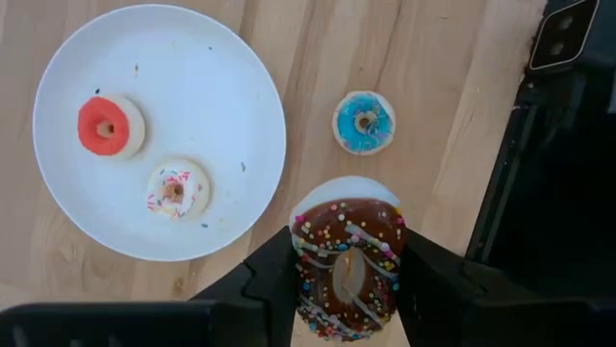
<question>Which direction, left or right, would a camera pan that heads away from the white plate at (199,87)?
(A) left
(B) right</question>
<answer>(B)</answer>
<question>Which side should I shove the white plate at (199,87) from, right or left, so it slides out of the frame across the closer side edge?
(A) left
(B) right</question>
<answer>(B)</answer>
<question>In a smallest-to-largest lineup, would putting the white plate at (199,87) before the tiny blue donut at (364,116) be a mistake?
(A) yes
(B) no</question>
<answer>(A)</answer>
